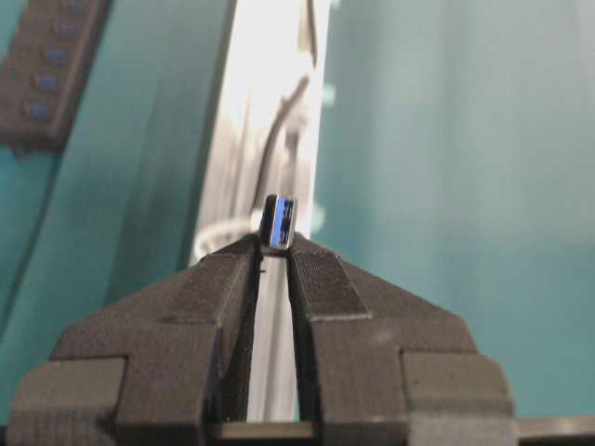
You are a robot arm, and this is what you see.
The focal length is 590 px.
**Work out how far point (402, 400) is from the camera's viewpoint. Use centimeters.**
6.9 centimeters

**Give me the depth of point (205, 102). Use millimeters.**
384 millimeters

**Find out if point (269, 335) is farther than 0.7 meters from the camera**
no

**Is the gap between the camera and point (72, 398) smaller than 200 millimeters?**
yes

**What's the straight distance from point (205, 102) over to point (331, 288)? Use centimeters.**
29.8 centimeters

